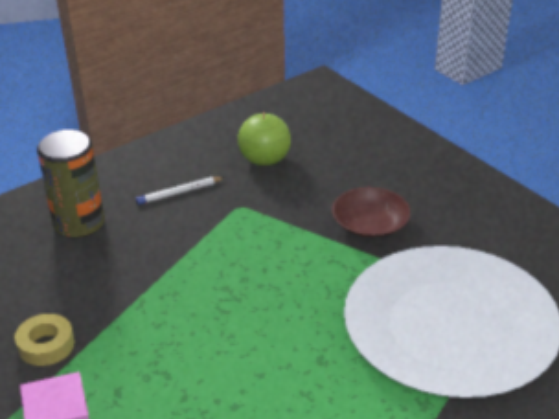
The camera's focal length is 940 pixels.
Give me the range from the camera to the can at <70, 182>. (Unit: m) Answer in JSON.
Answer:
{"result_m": 1.134}
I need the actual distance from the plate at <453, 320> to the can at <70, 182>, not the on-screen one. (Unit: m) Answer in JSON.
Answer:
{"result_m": 0.479}
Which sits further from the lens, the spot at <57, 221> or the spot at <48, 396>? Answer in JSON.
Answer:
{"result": "spot at <57, 221>"}
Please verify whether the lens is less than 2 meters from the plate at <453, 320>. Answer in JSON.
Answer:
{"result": true}
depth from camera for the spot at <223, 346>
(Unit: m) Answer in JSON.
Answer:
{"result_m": 1.033}
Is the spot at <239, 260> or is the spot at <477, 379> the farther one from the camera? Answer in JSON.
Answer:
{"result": "spot at <239, 260>"}
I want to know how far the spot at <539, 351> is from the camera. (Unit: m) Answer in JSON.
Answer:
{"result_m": 1.001}
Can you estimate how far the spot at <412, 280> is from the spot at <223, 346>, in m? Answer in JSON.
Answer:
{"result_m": 0.240}
